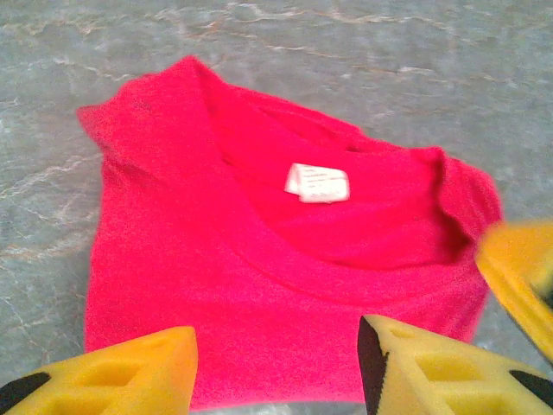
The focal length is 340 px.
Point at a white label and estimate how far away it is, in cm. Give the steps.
Pixel: (318, 183)
Edges: (315, 202), (320, 167)
Size in the image = √((320 - 315)² + (202 - 167)²) = 35 px
True size ≈ 1.8 cm
Depth = focal length × true size / size in the image = 340 × 1.8 / 35 = 17.5 cm
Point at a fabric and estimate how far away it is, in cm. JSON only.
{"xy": [259, 286], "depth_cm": 17.0}
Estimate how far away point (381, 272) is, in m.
0.186
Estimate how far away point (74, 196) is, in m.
0.176
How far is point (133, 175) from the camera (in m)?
0.145
